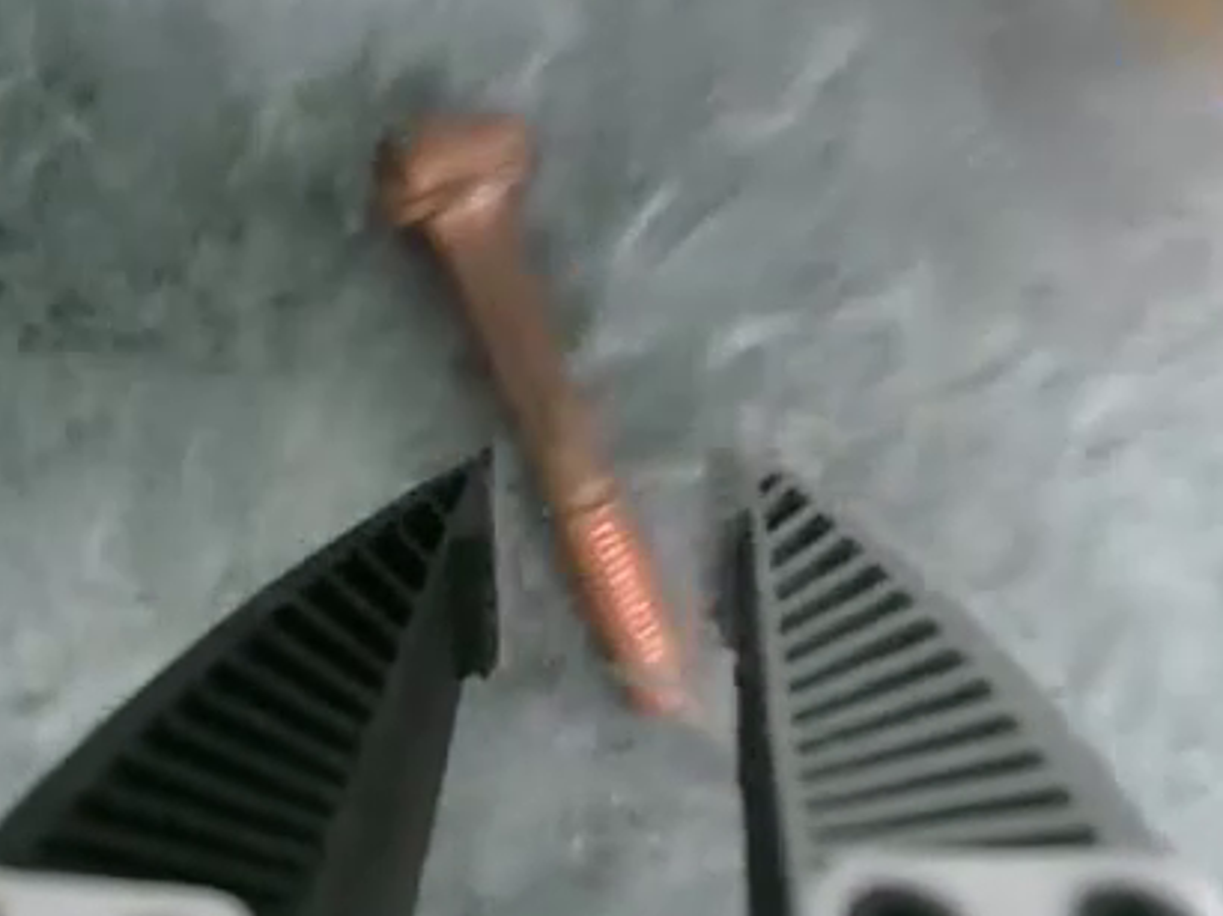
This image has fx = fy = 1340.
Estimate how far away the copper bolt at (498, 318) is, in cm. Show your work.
True size ≈ 6.4 cm
Edges: (436, 114), (599, 647)
Size in the image = √((599 - 436)² + (647 - 114)²) = 557 px
Distance = focal length · true size / size in the image = 1340 · 6.4 / 557 = 15.4 cm
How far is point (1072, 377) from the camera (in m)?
0.181
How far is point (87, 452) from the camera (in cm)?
13.9
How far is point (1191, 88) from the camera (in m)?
0.194
